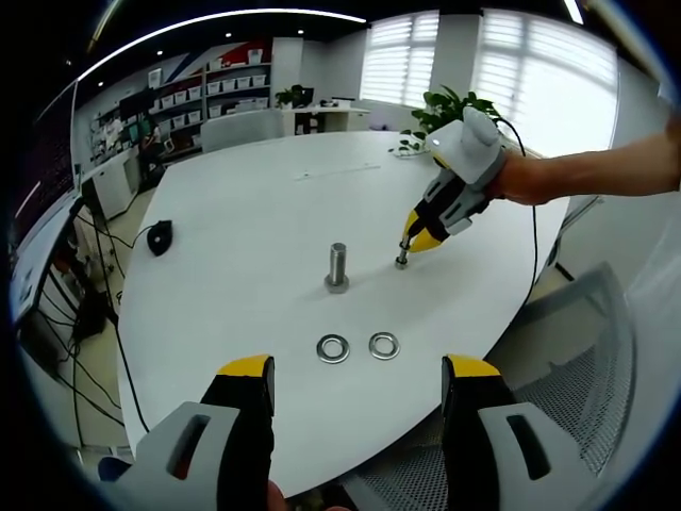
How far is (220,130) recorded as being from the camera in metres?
0.812

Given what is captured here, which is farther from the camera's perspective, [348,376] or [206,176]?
[206,176]

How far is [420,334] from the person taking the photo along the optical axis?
0.260 metres

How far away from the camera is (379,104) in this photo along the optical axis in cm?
303.0

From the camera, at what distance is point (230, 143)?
86.6cm

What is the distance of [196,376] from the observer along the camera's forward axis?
0.186m

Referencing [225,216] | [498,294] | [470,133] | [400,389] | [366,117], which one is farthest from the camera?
[366,117]

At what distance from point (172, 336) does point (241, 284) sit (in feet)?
0.419

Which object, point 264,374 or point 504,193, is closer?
point 264,374

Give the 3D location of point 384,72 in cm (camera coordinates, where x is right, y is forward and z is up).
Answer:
(55.0, 273.4, 310.5)

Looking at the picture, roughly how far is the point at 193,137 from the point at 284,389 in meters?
4.340

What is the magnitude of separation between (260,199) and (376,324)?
15.17 inches

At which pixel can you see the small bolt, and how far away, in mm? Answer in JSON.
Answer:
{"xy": [403, 257], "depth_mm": 338}

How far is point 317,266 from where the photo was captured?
1.095 feet

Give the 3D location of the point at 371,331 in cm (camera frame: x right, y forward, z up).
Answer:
(2.5, 26.1, -8.4)

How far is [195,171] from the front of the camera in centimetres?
63.5

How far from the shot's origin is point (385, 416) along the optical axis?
7.28 inches

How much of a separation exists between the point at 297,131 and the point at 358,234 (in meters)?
3.020
